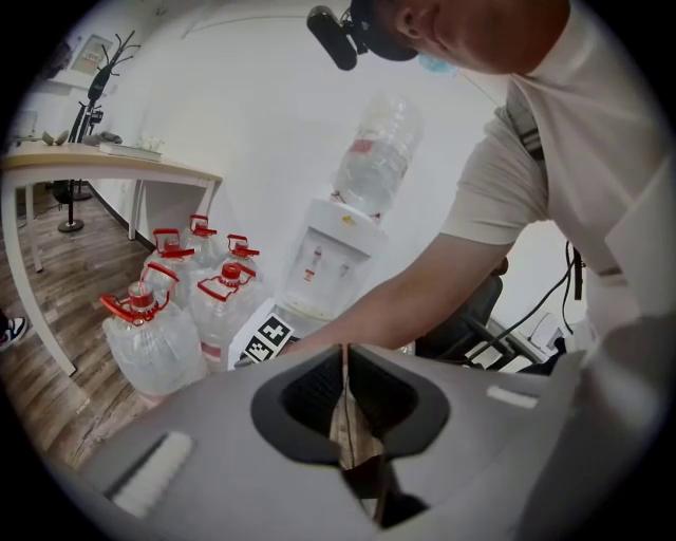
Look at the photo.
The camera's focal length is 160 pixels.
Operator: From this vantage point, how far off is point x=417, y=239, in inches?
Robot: 31.8 inches
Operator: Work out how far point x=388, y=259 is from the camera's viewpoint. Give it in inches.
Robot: 33.2 inches
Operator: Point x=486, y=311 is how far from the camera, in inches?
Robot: 30.8 inches
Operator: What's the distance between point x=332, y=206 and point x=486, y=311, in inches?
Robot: 43.0 inches
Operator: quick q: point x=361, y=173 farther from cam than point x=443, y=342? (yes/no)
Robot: no
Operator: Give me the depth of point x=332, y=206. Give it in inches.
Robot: 19.4 inches
